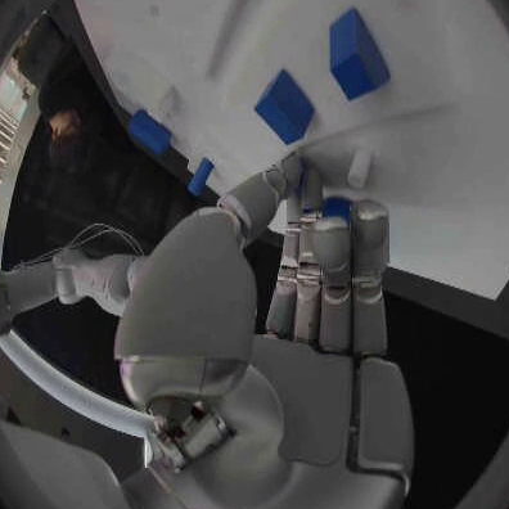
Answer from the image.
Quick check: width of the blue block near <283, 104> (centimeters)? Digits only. 2.0
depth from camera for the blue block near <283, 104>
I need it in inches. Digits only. 2.4
